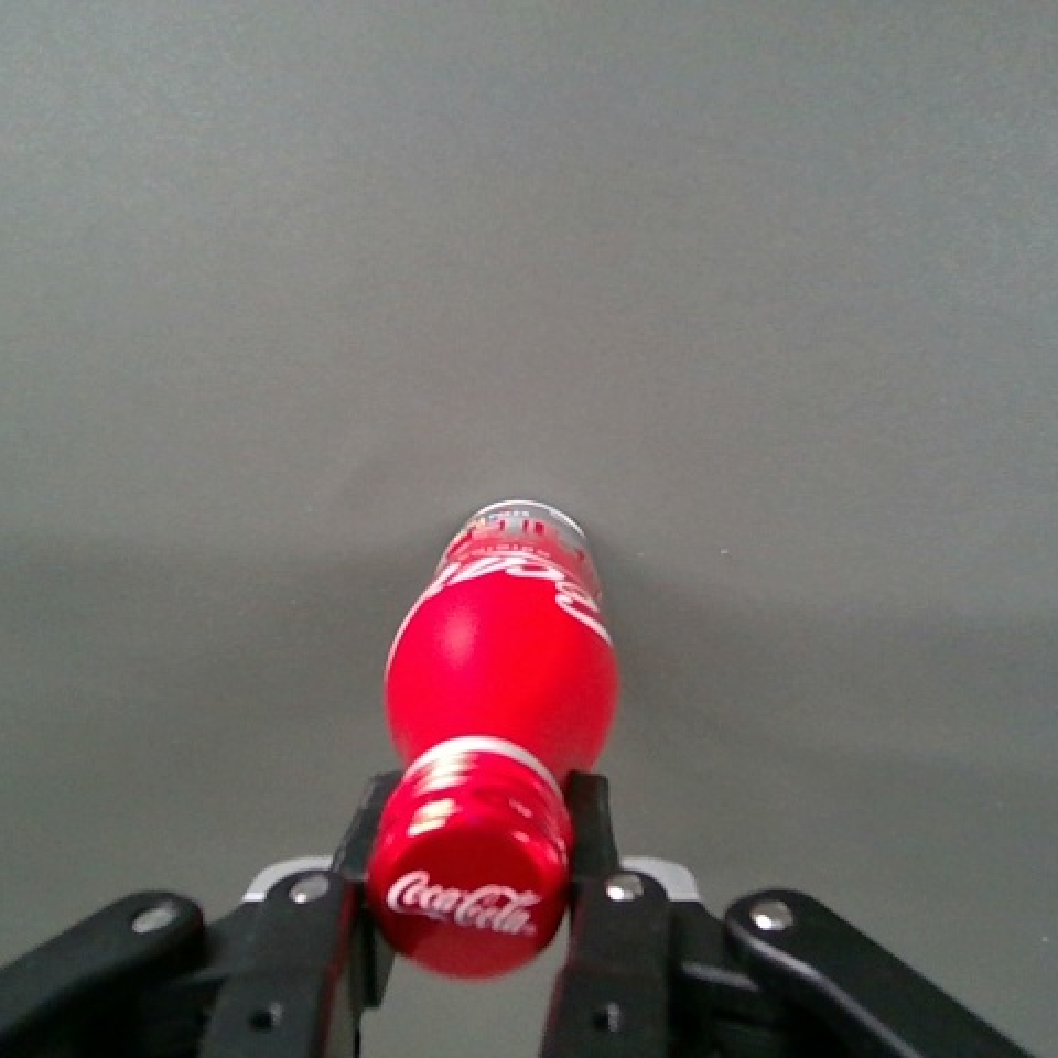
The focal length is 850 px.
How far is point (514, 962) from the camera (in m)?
0.119
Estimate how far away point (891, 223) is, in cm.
27.4
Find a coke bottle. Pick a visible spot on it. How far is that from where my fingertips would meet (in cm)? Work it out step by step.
Where the fingertips would meet: pixel (476, 822), depth ~ 15.5 cm
Coke bottle: pixel (503, 673), depth ~ 16.1 cm
Ahead = object depth - fingertip depth = 16.1 - 15.5 = 0.6 cm
Right of the fingertips ~ 0.5 cm
Down from the fingertips ~ -2.6 cm
Distance = sqrt(ahead**2 + right**2 + down**2) = sqrt(0.6**2 + 0.5**2 + (-2.6)**2) = 2.7 cm
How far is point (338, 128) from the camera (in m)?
0.275
